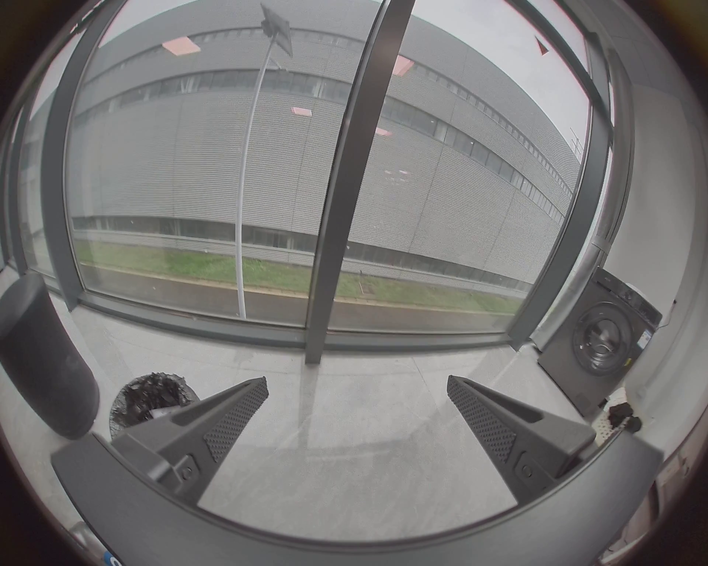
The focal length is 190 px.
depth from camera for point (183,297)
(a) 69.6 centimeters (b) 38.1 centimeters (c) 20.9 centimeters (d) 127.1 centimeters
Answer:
a
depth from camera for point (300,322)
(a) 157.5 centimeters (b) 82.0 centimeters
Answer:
b
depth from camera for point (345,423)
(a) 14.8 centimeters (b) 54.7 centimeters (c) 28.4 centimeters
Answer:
b
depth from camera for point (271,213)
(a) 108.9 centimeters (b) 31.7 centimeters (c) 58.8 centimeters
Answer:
c
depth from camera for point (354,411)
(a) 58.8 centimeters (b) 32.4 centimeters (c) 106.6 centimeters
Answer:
a
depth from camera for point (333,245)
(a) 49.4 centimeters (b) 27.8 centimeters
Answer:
a
